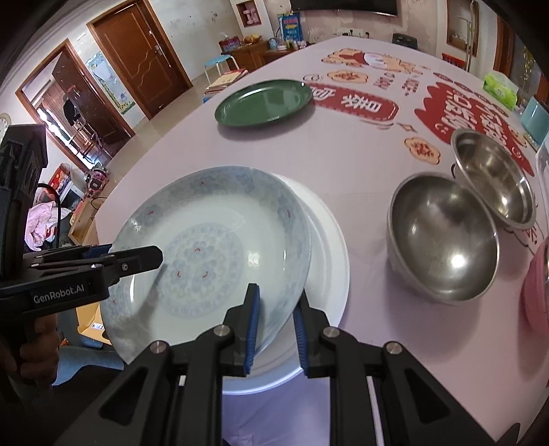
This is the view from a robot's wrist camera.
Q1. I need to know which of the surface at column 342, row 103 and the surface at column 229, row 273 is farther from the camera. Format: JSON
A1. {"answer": "surface at column 342, row 103"}

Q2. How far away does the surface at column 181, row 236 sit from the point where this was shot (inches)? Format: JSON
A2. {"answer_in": 6.9}

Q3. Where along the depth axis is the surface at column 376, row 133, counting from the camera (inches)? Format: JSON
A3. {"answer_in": 9.7}

